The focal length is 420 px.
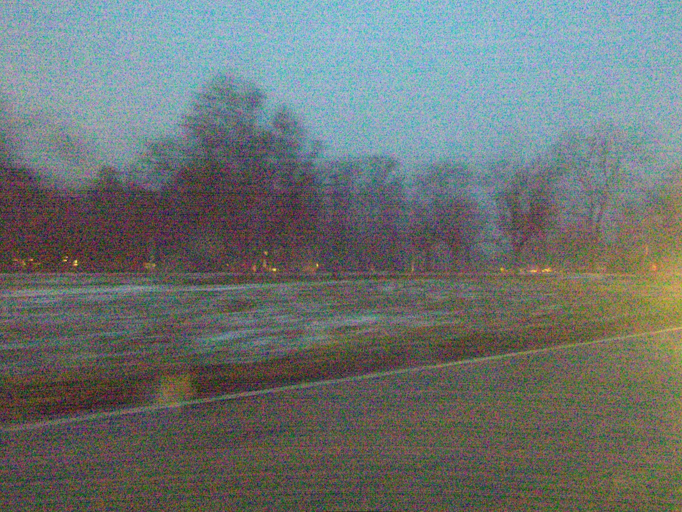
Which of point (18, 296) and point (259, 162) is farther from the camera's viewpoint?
point (259, 162)

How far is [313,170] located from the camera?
2685 centimetres

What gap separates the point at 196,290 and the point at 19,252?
5726 centimetres

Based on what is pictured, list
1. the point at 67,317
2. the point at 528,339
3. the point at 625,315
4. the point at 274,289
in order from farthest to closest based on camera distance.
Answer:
the point at 274,289
the point at 625,315
the point at 67,317
the point at 528,339

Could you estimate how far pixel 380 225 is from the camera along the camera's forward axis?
1354 inches

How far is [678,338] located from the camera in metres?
7.61

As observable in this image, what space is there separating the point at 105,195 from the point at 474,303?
253 ft

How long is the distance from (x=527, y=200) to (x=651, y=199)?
12.9 m

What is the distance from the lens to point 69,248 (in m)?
65.4

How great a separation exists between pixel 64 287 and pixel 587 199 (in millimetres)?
52026

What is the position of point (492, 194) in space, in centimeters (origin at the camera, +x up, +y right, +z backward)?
(399, 1020, -2781)

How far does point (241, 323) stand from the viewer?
327 inches

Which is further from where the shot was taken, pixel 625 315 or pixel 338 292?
pixel 338 292

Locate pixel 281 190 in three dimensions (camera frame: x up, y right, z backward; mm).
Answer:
(3434, -3178, -22970)

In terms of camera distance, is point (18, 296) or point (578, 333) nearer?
point (578, 333)

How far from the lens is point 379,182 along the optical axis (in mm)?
32226

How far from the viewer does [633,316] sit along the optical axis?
1027cm

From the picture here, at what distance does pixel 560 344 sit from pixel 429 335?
2.26 metres

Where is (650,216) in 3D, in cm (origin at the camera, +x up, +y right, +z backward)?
(272, 2216, -2887)

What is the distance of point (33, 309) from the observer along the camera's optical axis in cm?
999

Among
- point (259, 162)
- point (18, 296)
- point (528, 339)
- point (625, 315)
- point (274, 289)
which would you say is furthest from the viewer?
point (259, 162)

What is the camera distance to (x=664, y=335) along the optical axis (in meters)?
7.86

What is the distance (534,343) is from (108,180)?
79.7 metres
